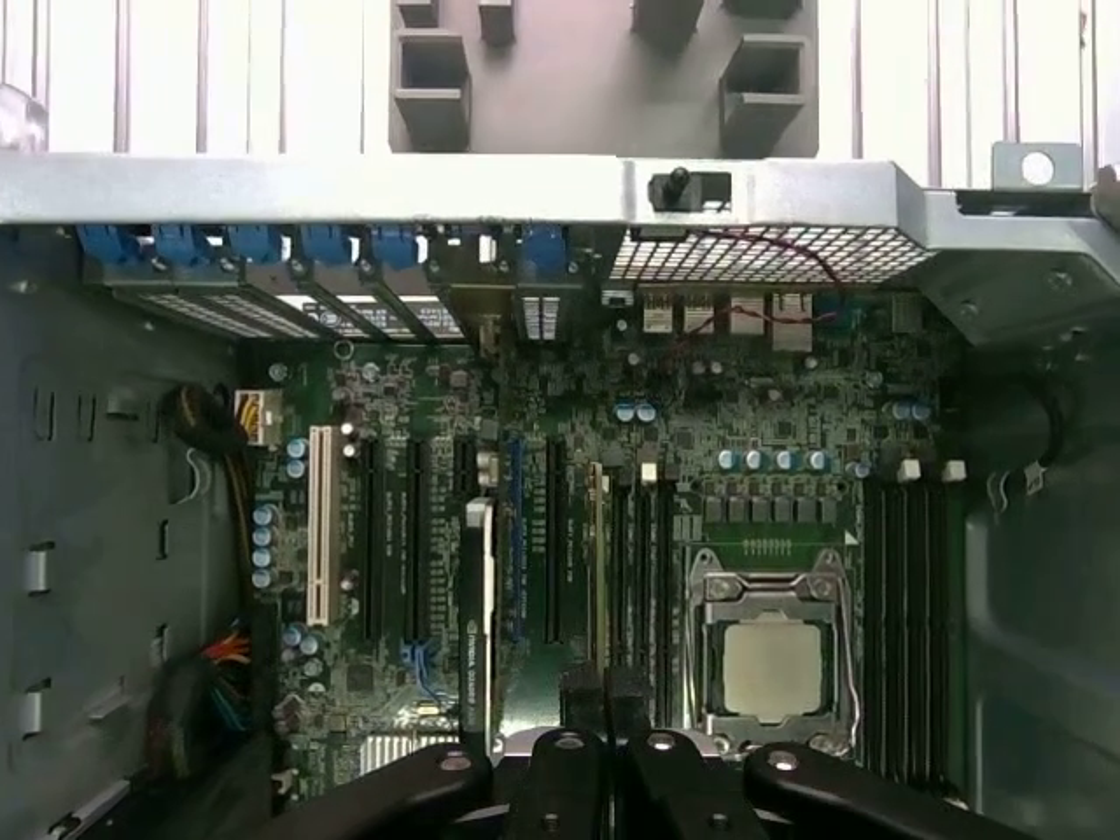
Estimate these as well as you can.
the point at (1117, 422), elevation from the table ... 93 mm
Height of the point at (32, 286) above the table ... 136 mm
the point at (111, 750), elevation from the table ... 85 mm
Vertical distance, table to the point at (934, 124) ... 0 mm
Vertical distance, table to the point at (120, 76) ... 0 mm
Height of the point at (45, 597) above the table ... 119 mm
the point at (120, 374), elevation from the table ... 95 mm
